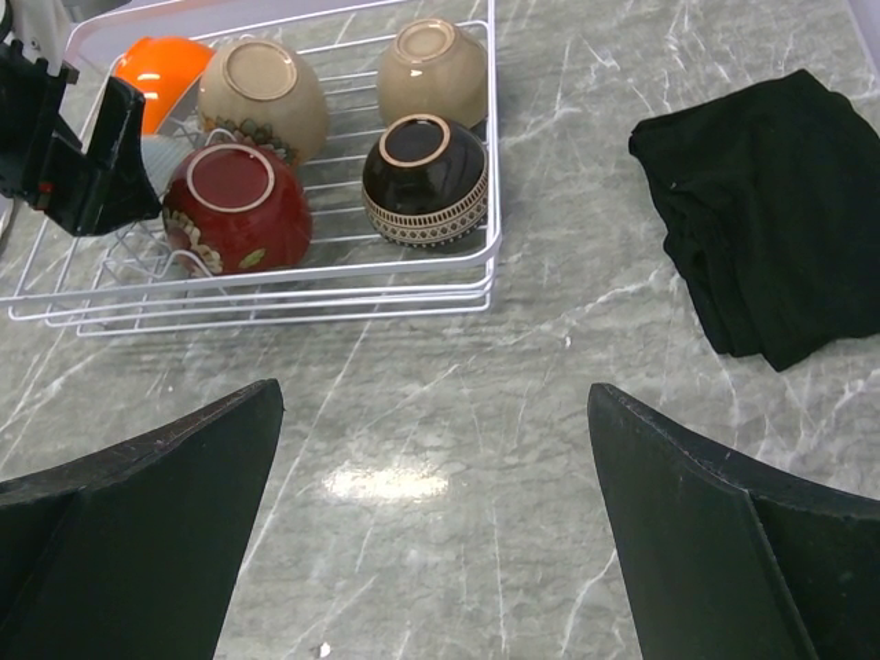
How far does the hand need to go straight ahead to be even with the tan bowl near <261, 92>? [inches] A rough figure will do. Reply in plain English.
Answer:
The forward offset of the tan bowl near <261, 92> from the gripper's fingertips along the approach axis is 13 in.
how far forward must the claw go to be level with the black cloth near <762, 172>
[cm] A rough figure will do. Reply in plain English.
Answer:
The remaining forward travel before the fingers are even with the black cloth near <762, 172> is 26 cm.
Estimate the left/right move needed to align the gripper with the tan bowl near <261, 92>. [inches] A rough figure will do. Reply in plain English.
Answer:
The left/right displacement of the tan bowl near <261, 92> relative to the tool tip is 6 in to the left.
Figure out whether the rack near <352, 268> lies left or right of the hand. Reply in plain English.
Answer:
To center on the rack near <352, 268>, the arm must translate left.
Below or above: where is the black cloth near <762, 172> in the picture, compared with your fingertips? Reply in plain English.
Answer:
The black cloth near <762, 172> appears above the fingertips in the picture.
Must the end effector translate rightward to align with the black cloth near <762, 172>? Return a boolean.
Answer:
True
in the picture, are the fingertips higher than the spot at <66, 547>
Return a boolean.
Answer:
True.
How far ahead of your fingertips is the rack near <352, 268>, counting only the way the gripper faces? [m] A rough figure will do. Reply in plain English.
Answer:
Along the gripper's pointing direction, the rack near <352, 268> lies ahead of the fingertips by 0.22 m.
